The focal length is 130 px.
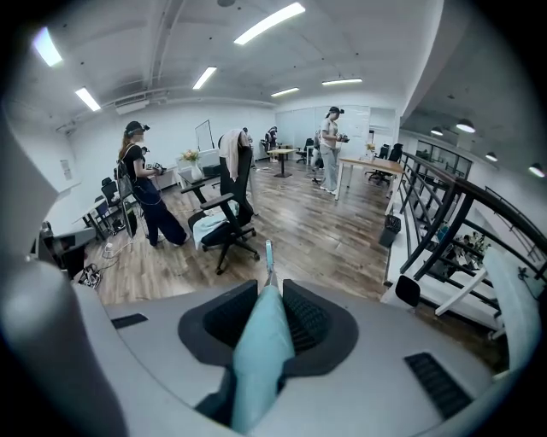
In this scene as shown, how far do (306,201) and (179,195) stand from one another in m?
3.194

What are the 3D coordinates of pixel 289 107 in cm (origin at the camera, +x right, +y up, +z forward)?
(76.3, 468.4, 456.8)

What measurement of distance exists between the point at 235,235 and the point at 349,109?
17.364 feet

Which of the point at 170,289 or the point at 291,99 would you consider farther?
the point at 291,99

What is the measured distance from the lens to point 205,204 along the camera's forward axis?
75.8 centimetres

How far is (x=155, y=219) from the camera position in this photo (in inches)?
46.69

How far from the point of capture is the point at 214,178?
50.87 inches

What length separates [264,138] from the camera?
5362 millimetres

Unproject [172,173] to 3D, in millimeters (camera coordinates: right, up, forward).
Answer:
(-3356, 1456, 3624)

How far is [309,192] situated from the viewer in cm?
255.7

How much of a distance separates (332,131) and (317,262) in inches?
84.94

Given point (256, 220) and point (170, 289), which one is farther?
point (256, 220)

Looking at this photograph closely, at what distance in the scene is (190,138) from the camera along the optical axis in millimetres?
3507

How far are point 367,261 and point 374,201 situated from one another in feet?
5.260

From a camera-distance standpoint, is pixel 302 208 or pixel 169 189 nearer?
pixel 302 208

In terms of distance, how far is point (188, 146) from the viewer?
140.43 inches

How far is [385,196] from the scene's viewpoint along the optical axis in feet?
7.524

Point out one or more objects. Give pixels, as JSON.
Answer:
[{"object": "pale teal broom handle", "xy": [263, 350]}]
